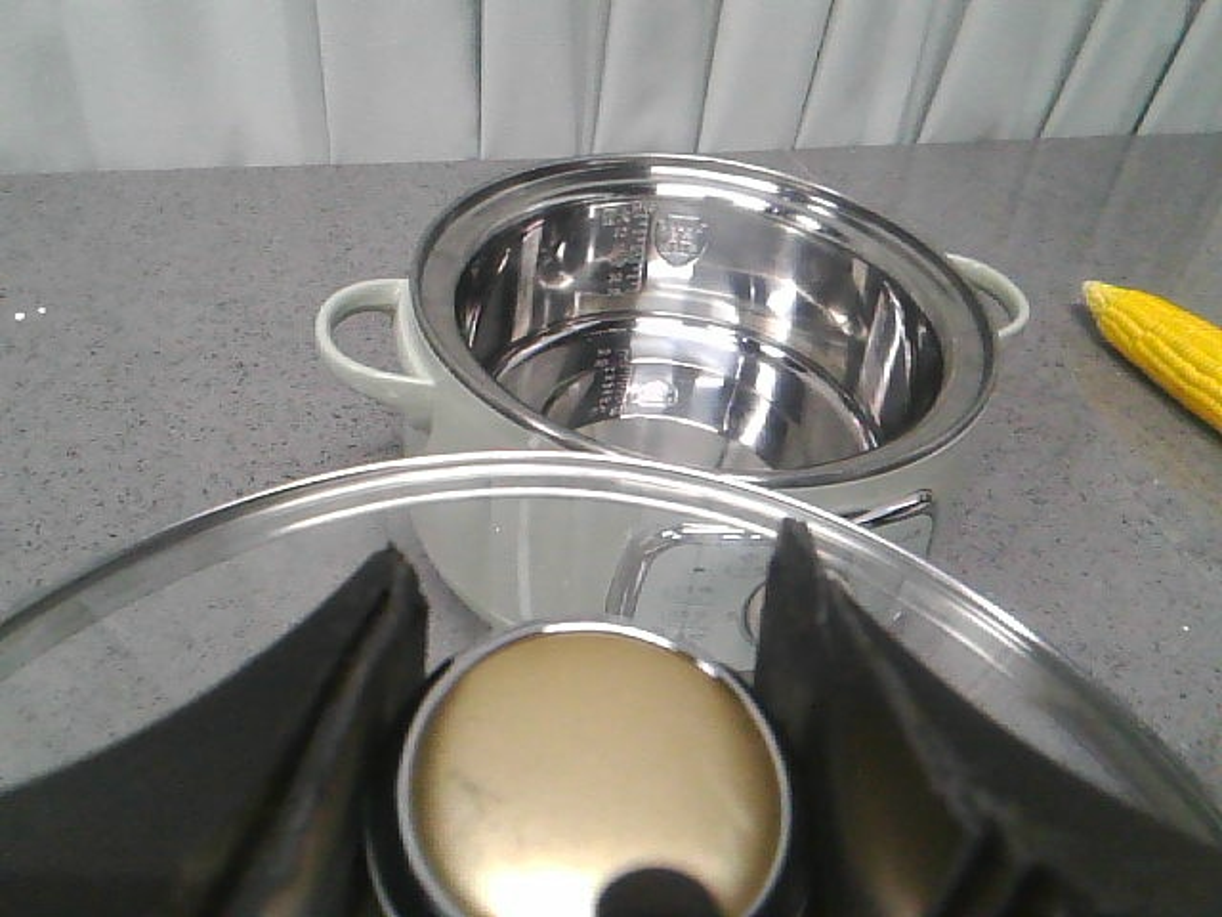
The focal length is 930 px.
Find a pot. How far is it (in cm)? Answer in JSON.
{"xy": [680, 310], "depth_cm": 48.3}
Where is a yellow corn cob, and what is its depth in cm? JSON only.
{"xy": [1169, 342], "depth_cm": 58.0}
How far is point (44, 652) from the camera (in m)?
0.16
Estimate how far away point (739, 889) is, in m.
0.09
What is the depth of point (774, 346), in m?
0.47
